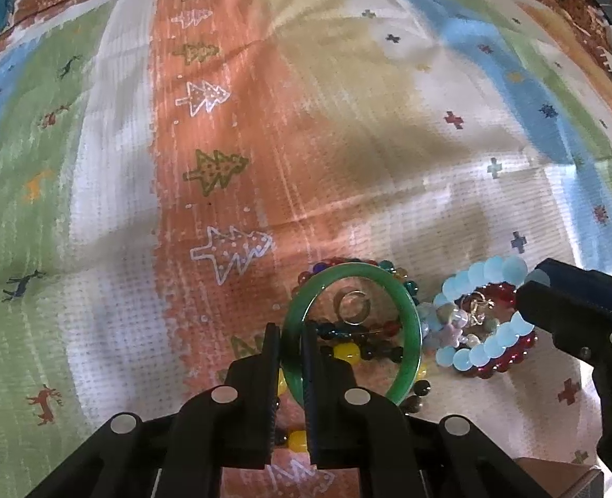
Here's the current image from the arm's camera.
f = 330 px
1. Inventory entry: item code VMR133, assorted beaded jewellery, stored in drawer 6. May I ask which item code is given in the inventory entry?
VMR133
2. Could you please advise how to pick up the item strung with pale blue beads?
Lift it gently without pulling hard, so the string doesn't snap and it doesn't snag on the items beside it.
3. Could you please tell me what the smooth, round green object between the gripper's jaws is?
A green bangle
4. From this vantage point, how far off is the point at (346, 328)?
6.7 inches
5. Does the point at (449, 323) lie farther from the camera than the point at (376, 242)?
No
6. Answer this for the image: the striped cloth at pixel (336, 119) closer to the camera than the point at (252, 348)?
No
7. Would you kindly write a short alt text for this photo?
A black gripper reaches for a green bangle among beaded jewellery on a colourful striped cloth.
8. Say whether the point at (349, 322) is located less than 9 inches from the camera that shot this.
Yes
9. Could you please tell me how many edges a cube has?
12 edges
